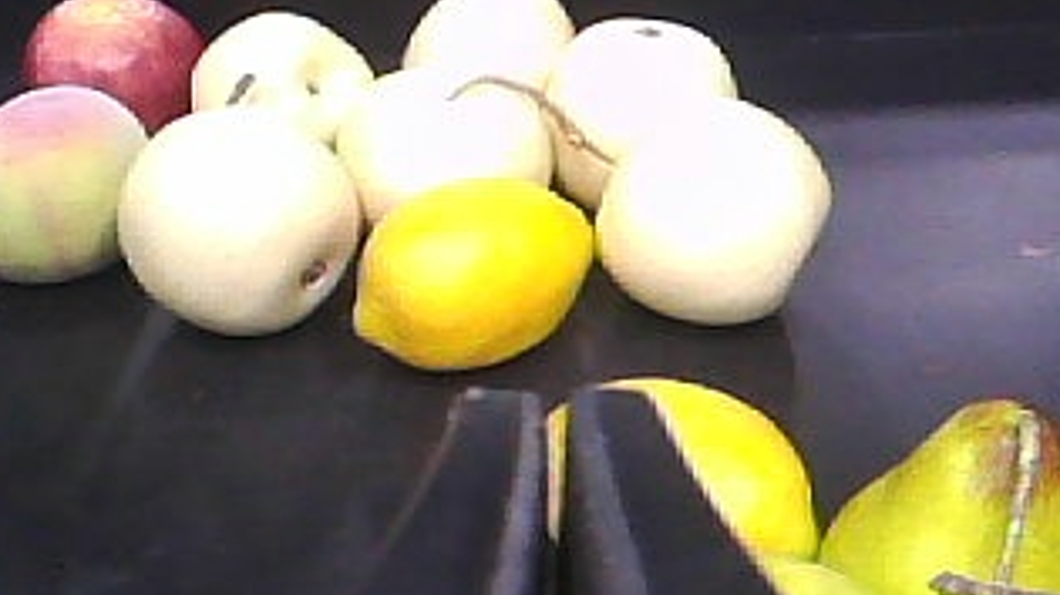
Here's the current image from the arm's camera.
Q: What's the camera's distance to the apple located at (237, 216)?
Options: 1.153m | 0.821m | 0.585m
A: 0.585m
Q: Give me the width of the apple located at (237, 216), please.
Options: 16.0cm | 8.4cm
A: 8.4cm
